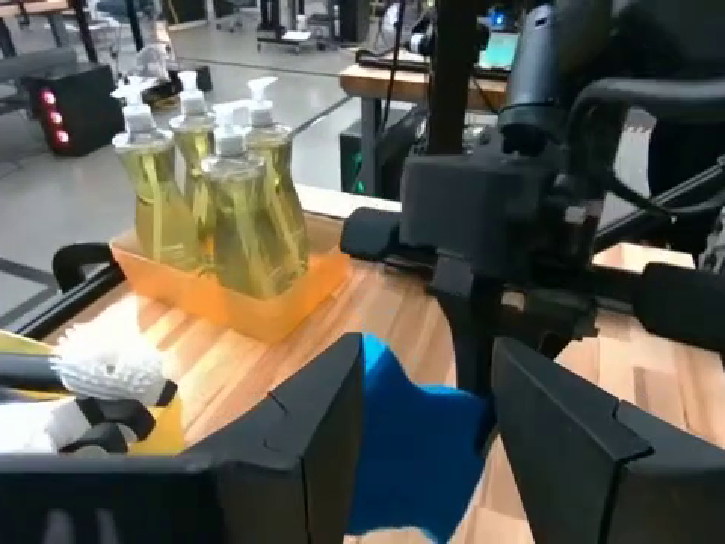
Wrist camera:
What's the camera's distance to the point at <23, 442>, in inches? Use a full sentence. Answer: The range from the camera to the point at <23, 442> is 11.5 in.
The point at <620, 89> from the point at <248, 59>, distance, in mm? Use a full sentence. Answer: Between the point at <620, 89> and the point at <248, 59>, the distance is 5408 mm.
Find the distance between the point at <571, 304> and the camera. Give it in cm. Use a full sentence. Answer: Relative to the camera, the point at <571, 304> sits at a depth of 19.5 cm.
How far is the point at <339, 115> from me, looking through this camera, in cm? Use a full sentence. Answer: The range from the camera to the point at <339, 115> is 390.0 cm.
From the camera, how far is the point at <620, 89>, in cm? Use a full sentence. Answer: The camera is separated from the point at <620, 89> by 15.9 cm.
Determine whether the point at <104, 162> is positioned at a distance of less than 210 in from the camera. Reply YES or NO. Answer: YES
